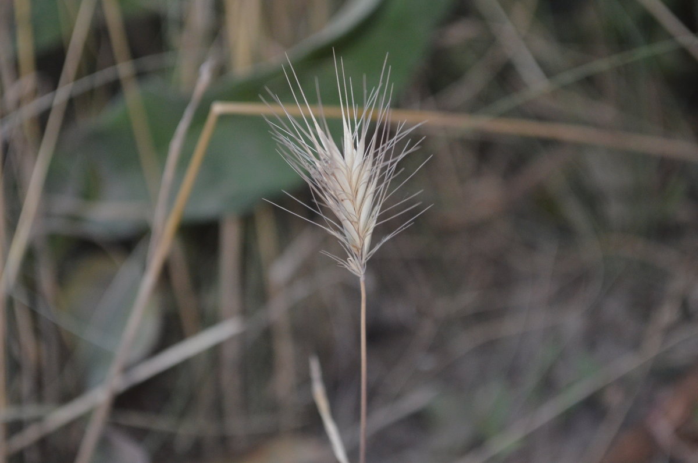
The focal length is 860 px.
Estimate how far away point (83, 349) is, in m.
0.290
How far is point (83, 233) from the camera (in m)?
0.299
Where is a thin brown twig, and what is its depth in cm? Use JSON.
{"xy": [125, 381], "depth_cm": 27.2}
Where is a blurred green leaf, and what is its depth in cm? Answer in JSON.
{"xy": [105, 312], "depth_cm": 29.5}
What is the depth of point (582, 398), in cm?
29.1
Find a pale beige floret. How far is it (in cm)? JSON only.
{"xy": [349, 166], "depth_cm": 18.4}
